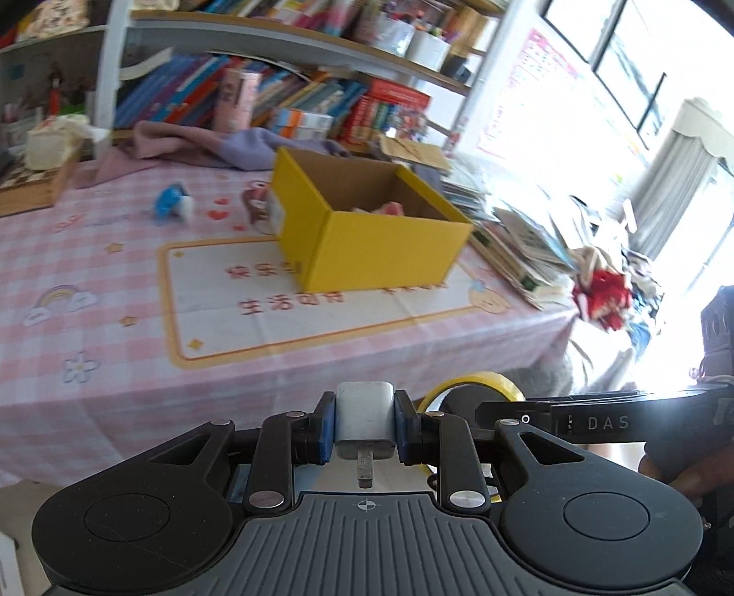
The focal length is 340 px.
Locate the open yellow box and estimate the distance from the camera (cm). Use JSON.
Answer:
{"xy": [367, 229], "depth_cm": 39.1}

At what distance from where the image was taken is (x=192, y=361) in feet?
0.980

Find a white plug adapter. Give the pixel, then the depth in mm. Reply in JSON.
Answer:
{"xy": [365, 420], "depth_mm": 117}

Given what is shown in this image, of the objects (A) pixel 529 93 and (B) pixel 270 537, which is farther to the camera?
(A) pixel 529 93

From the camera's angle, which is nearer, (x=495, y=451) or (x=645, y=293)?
(x=495, y=451)

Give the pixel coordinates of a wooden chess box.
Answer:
[32,184]

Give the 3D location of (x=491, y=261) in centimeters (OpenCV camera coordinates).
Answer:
(26.0, -11.7, 69.2)

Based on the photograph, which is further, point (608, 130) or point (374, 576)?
point (608, 130)

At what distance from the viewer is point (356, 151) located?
870 mm

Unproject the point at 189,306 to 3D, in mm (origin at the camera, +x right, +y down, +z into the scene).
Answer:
(-199, -11, 345)

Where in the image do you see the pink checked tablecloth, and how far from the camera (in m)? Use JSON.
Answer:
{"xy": [92, 284], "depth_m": 0.307}

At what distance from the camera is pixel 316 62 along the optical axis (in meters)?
0.786

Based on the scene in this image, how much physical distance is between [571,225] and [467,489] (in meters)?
2.119

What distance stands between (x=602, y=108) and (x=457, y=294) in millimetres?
2086

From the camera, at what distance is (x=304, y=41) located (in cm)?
64.0

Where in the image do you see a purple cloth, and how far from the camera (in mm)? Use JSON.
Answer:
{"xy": [207, 142], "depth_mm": 565}

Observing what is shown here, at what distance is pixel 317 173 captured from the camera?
533 millimetres

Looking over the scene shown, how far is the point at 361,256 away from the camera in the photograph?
41.9 cm

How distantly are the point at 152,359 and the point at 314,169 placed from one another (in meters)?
0.391

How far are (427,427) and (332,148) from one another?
81.0cm

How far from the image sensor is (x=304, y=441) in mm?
91

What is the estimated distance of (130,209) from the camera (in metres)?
0.429
